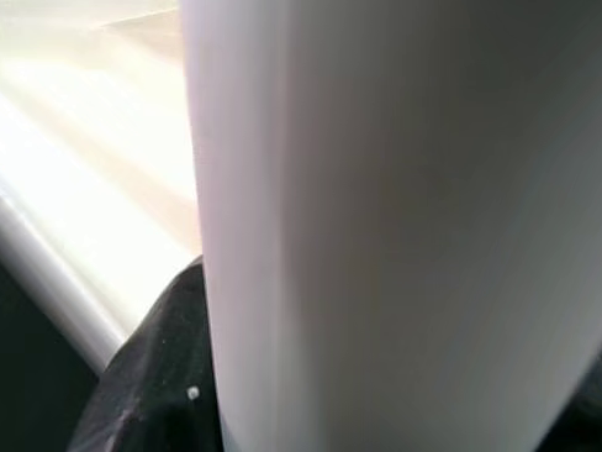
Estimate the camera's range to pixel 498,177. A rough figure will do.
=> 5 cm.
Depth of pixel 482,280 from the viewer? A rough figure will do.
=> 5 cm.
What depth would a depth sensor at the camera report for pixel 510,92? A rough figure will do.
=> 4 cm.
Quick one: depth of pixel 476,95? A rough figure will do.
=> 4 cm.
